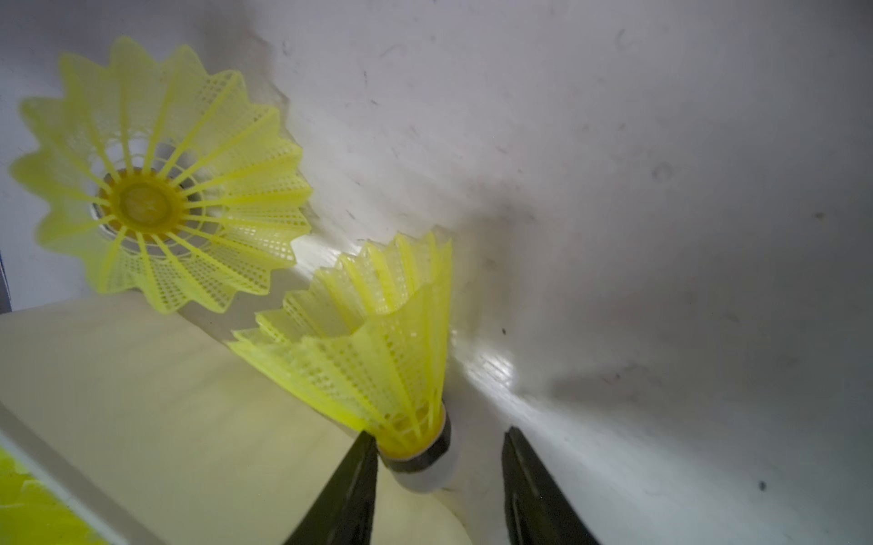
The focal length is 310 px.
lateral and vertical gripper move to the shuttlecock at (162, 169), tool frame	96 mm to the left, then 70 mm up.
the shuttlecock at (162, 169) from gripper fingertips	127 mm.
